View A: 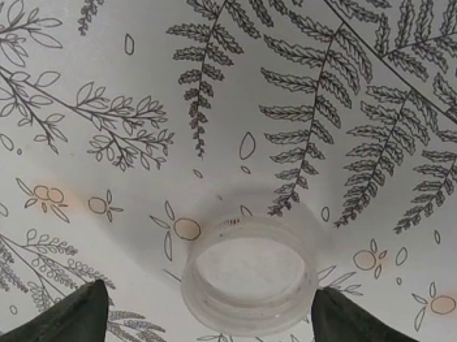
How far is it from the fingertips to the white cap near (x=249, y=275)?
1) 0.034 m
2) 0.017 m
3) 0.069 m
2)
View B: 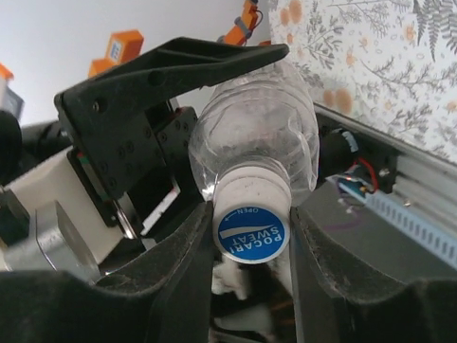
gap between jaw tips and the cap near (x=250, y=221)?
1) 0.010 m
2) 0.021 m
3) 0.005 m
2)
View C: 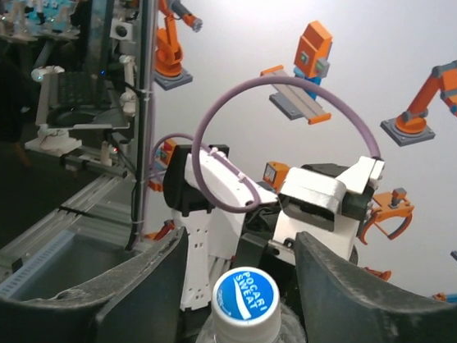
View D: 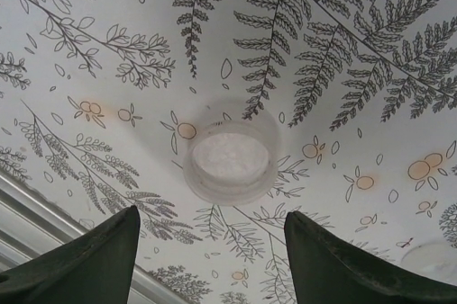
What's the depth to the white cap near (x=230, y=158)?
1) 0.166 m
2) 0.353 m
1)
